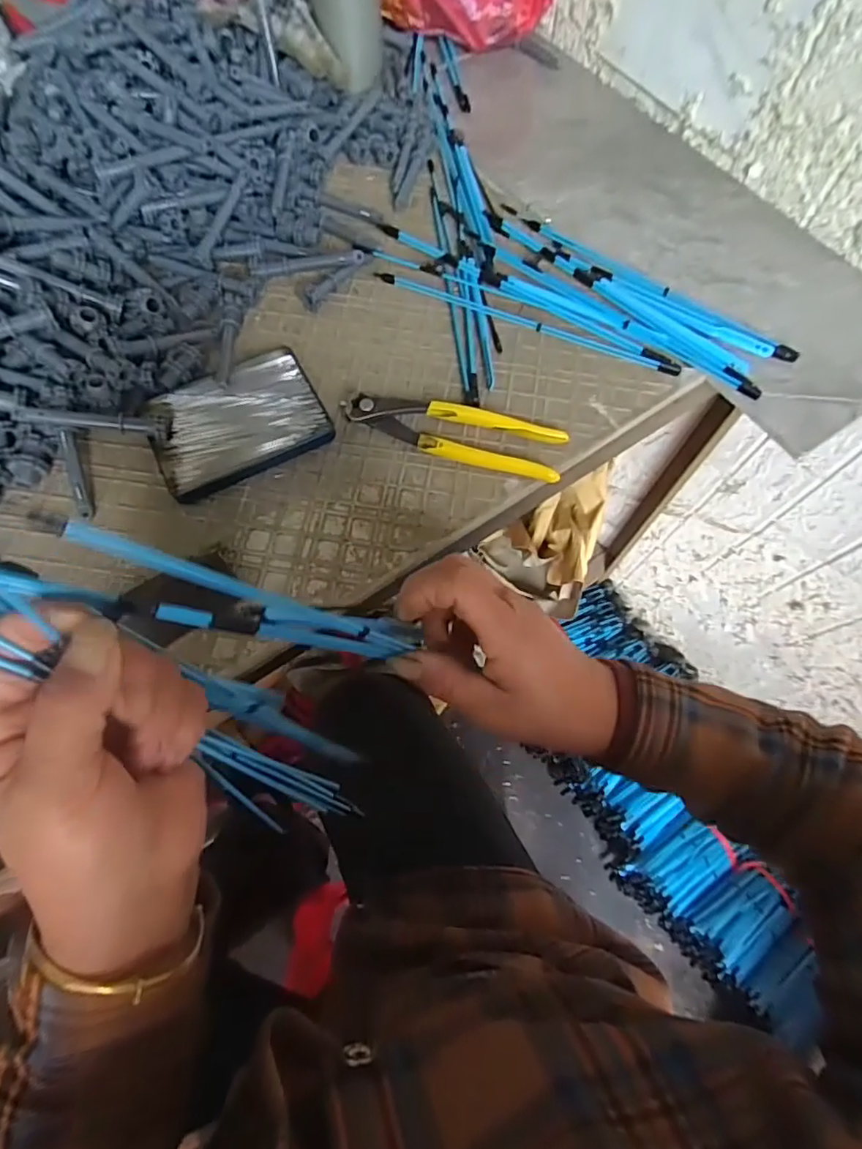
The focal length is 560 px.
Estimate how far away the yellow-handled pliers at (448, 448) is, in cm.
42.4
